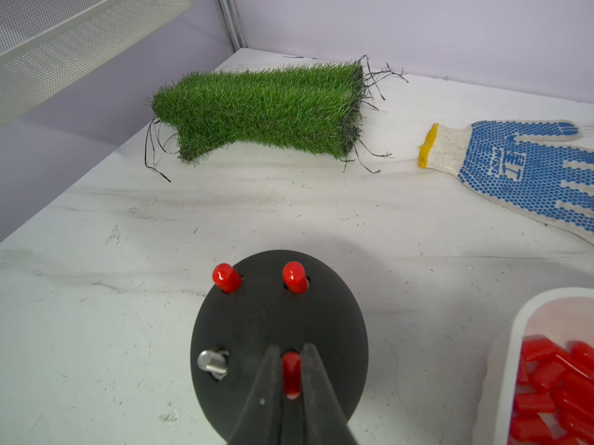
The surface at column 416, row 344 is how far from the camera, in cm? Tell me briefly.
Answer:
Looking through the camera, the surface at column 416, row 344 is about 21.7 cm away.
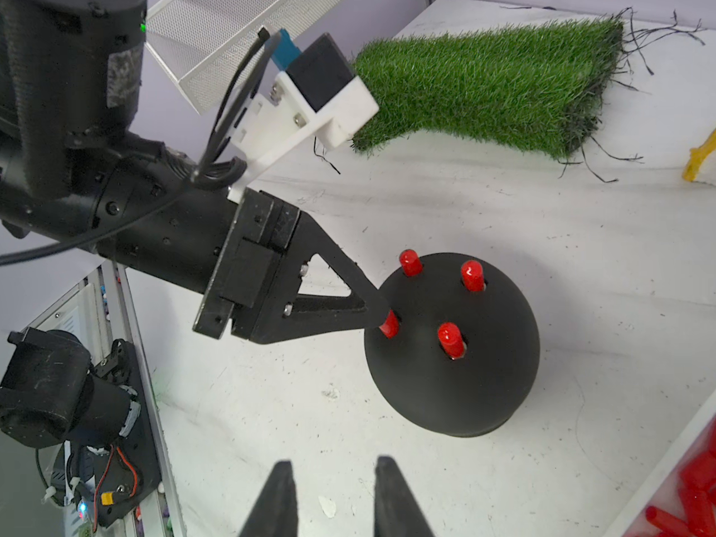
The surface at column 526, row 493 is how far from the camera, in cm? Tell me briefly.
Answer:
Looking through the camera, the surface at column 526, row 493 is about 26.8 cm away.
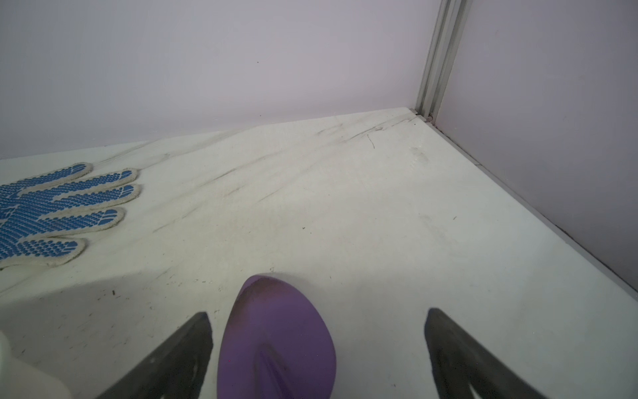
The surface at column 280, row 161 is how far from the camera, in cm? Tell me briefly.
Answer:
Looking through the camera, the surface at column 280, row 161 is about 30.1 cm away.
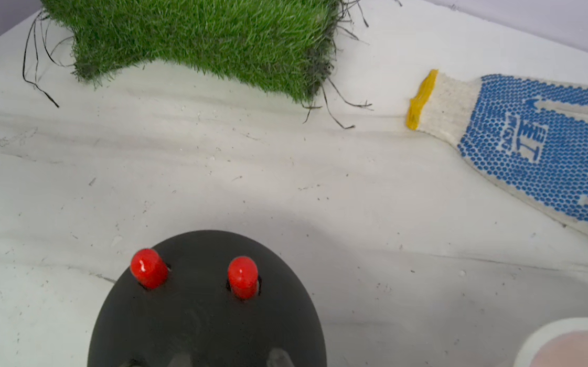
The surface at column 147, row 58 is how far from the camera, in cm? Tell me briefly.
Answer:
Looking through the camera, the surface at column 147, row 58 is about 37.6 cm away.
